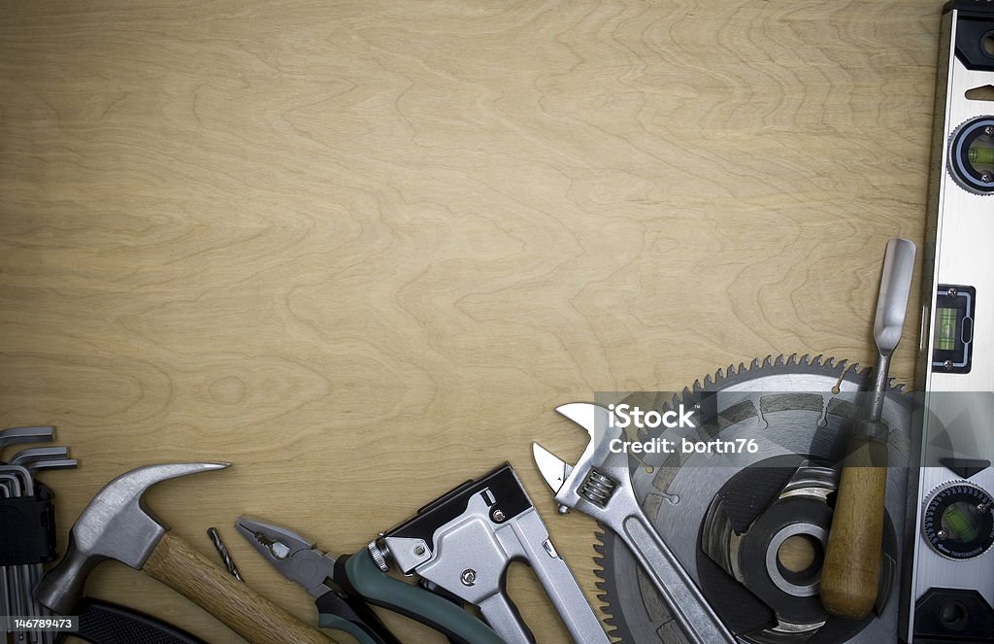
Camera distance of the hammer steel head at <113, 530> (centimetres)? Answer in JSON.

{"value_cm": 58}

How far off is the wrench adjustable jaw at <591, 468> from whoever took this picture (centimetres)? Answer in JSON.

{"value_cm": 60}

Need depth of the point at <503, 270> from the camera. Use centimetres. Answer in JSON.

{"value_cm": 61}

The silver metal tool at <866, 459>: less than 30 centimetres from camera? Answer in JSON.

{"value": false}

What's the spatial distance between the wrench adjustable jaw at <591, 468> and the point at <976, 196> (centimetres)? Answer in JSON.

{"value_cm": 30}

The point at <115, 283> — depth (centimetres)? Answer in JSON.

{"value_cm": 61}

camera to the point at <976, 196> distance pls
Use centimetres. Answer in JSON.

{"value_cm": 60}

